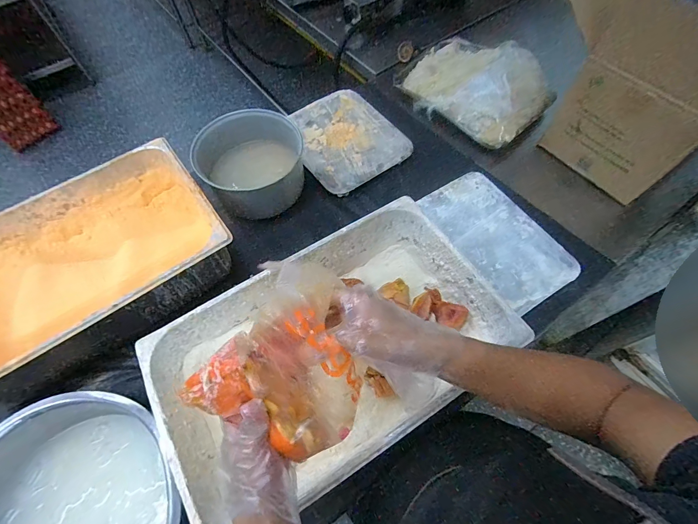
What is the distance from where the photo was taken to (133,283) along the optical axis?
749 millimetres

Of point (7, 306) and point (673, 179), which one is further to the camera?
point (673, 179)

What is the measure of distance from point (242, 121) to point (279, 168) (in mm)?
125

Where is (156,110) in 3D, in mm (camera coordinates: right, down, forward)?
(-1198, -938, 2133)

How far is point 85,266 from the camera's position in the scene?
70.9 centimetres

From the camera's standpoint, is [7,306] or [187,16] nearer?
[7,306]

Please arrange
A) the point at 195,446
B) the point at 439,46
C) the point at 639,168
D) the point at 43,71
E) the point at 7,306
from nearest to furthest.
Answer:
the point at 195,446 → the point at 7,306 → the point at 639,168 → the point at 439,46 → the point at 43,71

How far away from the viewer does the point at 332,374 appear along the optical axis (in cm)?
33.4

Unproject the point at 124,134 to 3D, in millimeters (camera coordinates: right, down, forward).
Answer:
(-1383, -782, 2109)

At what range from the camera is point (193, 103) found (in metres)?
2.16

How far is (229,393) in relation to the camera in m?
0.30

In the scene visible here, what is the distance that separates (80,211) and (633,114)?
3.672 feet

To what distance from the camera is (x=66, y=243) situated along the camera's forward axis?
72.0cm

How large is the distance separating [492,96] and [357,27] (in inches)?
21.41

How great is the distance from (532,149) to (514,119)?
127 millimetres

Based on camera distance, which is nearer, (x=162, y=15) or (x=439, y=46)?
(x=439, y=46)

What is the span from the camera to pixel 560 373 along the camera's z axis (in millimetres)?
355

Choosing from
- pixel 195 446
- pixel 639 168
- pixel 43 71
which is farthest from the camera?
pixel 43 71

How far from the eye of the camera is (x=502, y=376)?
14.14 inches

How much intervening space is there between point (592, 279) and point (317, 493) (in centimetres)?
98.2

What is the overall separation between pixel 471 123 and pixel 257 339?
29.86 inches

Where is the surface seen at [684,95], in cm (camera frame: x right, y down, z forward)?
(57.2, -28.3, 58.8)

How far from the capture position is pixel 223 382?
30.5 centimetres
